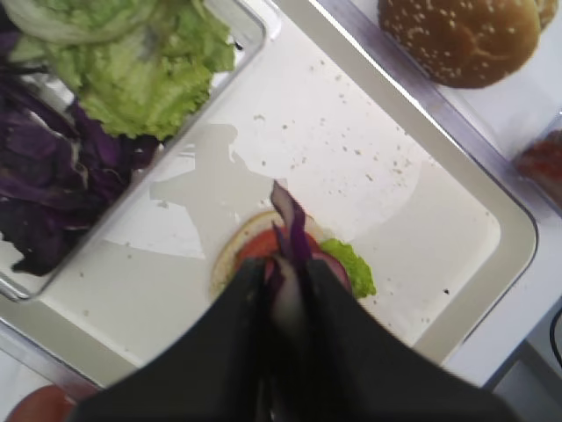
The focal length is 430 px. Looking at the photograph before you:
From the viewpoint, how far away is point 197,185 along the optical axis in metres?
0.27

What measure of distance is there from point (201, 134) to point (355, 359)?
21.7 centimetres

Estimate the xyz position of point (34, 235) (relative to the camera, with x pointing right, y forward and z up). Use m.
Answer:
(-0.135, 0.237, -0.024)

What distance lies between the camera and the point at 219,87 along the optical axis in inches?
10.45

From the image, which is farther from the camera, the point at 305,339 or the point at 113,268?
the point at 113,268

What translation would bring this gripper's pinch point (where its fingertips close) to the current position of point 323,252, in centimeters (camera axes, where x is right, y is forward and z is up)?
(2.4, 14.0, -1.0)

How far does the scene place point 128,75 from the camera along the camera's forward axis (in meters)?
0.25

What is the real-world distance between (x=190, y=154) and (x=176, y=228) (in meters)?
0.05

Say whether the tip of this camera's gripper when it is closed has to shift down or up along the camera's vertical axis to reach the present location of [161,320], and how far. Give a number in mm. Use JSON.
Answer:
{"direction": "down", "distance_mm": 55}

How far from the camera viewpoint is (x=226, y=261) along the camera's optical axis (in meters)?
0.27

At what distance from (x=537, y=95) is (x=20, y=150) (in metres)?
0.33

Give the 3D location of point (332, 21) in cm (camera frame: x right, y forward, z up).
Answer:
(3.0, 25.7, 10.0)

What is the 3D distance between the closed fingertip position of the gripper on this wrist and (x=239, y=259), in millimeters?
141

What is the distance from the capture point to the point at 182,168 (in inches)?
10.55

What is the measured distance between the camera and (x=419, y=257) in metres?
0.30

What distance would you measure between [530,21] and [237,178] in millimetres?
176

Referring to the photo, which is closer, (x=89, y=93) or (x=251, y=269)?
(x=251, y=269)

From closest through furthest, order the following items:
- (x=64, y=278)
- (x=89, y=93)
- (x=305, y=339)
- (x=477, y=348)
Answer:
(x=305, y=339) < (x=89, y=93) < (x=64, y=278) < (x=477, y=348)

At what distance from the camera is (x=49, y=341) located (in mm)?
258

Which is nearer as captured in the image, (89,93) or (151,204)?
(89,93)

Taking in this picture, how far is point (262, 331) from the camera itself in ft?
0.35

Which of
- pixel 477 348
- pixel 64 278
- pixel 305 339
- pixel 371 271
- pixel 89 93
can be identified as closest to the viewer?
pixel 305 339

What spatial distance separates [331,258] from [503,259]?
13.3 centimetres

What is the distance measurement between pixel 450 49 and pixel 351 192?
106 millimetres

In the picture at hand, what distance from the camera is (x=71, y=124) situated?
0.24m

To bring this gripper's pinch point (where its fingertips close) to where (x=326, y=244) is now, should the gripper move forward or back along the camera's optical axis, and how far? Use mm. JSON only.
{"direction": "forward", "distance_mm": 149}

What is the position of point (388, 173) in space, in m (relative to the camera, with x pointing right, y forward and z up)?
(0.072, 0.290, 0.012)
